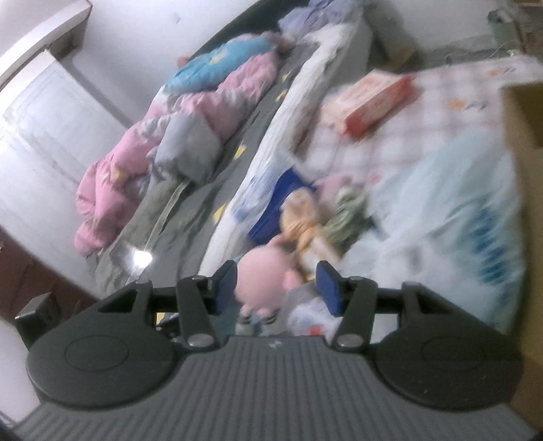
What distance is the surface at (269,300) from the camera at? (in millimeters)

296 millimeters

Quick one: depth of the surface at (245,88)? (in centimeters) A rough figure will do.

93 centimeters

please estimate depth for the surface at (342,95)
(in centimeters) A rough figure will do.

50 centimeters

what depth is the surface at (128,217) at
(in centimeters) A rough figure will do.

105 centimeters

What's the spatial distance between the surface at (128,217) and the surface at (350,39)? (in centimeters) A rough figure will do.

130 centimeters

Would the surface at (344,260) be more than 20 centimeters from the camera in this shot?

yep

